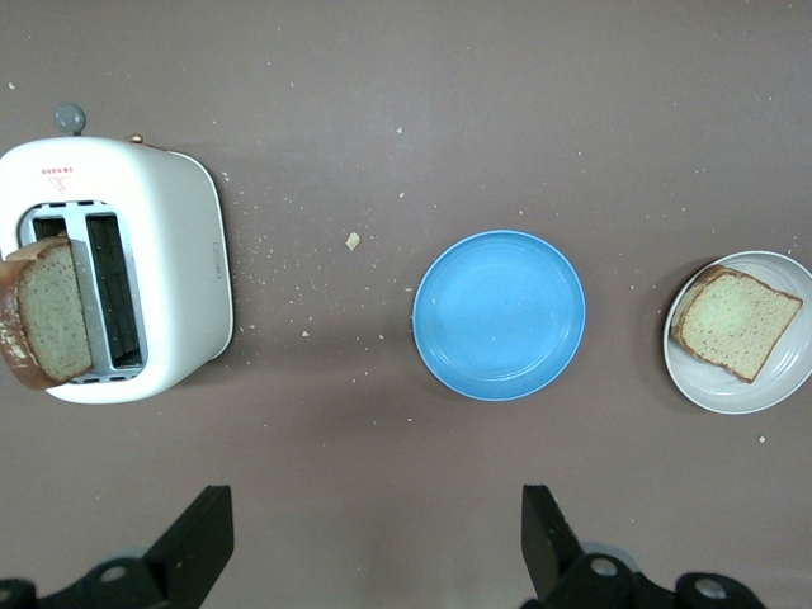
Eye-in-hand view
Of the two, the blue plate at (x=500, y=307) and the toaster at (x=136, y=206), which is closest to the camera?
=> toaster
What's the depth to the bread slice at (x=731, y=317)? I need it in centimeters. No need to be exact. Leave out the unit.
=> 56
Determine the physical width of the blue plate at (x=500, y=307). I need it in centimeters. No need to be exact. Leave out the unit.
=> 20
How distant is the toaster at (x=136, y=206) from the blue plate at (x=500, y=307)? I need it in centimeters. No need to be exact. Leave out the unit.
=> 39
